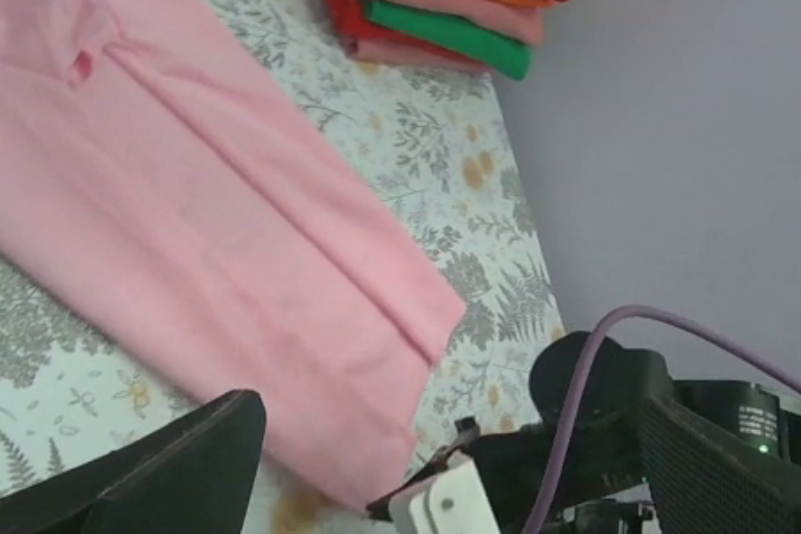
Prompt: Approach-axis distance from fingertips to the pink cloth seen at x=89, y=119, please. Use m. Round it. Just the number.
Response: 0.29

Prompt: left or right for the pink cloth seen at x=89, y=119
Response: left

